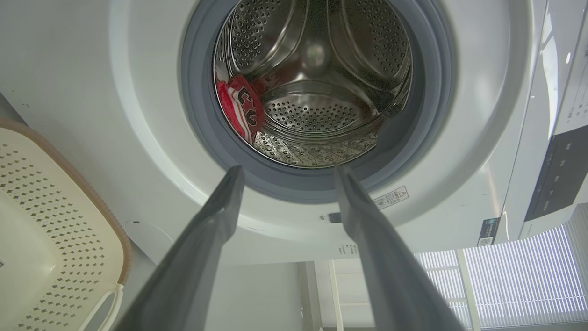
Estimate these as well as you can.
the depth at pixel column 472, row 210?

roughly 34.2 centimetres

What's the depth to pixel column 349, row 62?

roughly 60.5 centimetres

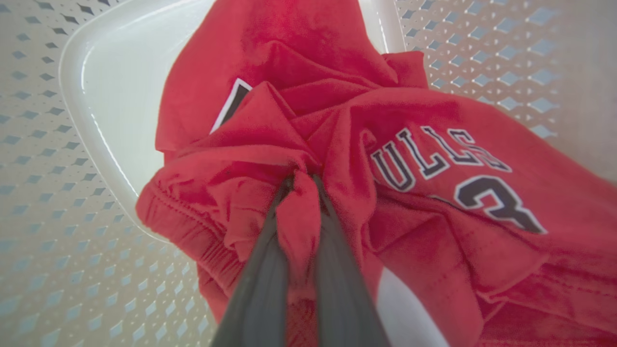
the depth at pixel column 77, row 326?

roughly 12.7 centimetres

What's the depth to pixel column 433, row 70?

roughly 16.9 centimetres

